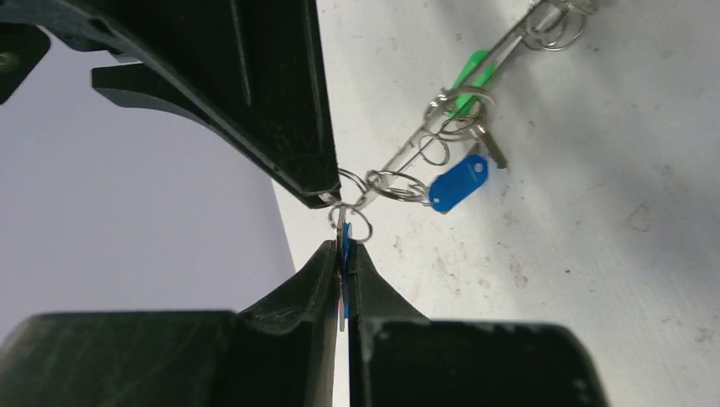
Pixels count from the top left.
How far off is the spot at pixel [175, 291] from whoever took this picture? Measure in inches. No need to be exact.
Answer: It's roughly 24 inches from the lens.
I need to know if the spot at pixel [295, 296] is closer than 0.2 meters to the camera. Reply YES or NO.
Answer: YES
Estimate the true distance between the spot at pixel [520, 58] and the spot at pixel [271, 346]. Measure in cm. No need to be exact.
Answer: ~22 centimeters
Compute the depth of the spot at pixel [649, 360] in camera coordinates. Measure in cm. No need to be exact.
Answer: The camera is 17 centimeters from the spot at pixel [649, 360].
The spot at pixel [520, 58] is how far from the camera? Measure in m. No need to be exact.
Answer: About 0.21 meters from the camera.
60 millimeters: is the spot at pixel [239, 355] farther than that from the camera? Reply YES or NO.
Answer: NO
